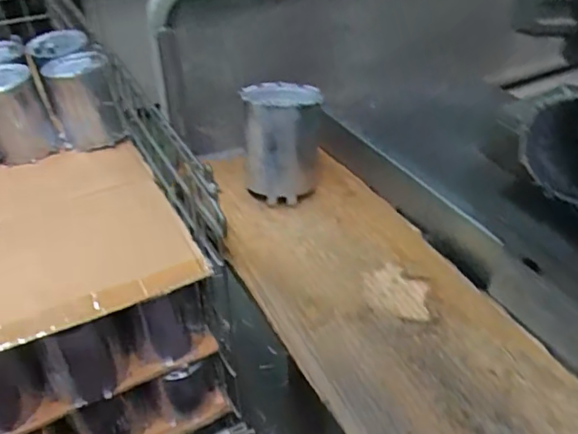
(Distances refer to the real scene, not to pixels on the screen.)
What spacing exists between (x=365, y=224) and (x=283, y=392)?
832mm

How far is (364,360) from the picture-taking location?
47.4cm

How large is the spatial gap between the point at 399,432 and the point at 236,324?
1.113 meters

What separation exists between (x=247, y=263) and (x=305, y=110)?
0.177 meters

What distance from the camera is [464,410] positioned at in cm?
42.7

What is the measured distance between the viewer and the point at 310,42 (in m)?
0.804

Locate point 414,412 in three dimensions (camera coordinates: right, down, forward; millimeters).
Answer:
(100, 156, 430)

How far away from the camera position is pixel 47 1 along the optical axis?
1305 millimetres

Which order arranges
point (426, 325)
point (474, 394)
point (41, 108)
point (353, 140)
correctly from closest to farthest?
point (474, 394), point (426, 325), point (353, 140), point (41, 108)

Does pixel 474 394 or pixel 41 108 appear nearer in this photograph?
pixel 474 394

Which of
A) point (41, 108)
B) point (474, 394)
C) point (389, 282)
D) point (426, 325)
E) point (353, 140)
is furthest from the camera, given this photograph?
point (41, 108)

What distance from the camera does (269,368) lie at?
137.4 centimetres

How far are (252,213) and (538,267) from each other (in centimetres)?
31.2

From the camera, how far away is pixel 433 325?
49.5 centimetres

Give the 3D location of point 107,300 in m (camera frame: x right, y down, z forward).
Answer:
(-0.184, 0.085, 0.545)

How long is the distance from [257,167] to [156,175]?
0.171m

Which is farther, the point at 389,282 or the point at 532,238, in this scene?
the point at 389,282

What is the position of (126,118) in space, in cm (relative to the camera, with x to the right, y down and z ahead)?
(-23.3, -14.1, 77.2)

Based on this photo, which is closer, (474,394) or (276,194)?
(474,394)

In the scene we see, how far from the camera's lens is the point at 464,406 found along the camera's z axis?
0.432 metres

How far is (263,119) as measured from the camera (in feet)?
1.967

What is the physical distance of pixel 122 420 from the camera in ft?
2.198

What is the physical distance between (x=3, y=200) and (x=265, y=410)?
817 mm
